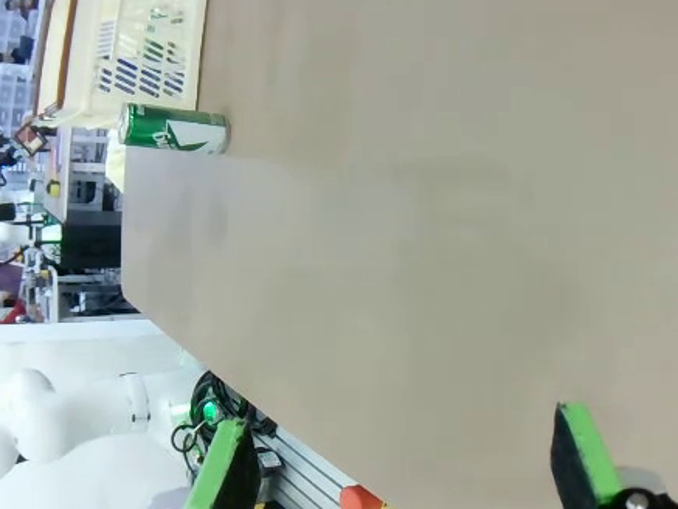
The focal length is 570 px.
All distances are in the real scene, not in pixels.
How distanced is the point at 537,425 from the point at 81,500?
1.338 m

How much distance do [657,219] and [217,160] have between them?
1.801ft

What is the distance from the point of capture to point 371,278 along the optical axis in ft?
1.448

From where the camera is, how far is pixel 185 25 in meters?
0.707

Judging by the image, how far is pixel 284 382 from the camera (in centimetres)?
55.1

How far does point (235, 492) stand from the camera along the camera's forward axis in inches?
4.33

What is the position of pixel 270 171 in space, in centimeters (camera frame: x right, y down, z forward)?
(-7.0, -8.5, 57.5)

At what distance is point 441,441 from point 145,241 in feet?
2.487

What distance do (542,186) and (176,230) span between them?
63.0 centimetres

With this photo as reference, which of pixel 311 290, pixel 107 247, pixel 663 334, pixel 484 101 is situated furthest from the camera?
pixel 107 247

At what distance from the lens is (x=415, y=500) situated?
1.297ft

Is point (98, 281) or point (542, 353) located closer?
point (542, 353)

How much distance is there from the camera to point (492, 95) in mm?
336

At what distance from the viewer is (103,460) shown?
4.231 ft

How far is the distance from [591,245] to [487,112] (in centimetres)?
11.2

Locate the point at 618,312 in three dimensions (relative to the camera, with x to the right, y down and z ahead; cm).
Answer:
(14.4, 3.0, 26.7)

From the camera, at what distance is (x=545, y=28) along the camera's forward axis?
0.981 ft

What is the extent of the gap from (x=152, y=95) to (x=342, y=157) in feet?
1.196

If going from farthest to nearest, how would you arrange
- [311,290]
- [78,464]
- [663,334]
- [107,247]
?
[107,247] → [78,464] → [311,290] → [663,334]

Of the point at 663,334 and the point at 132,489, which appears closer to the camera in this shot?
the point at 663,334

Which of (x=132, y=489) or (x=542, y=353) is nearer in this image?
(x=542, y=353)

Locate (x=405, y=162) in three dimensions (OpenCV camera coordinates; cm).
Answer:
(4.8, -6.7, 40.6)

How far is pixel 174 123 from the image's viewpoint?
60.7 cm
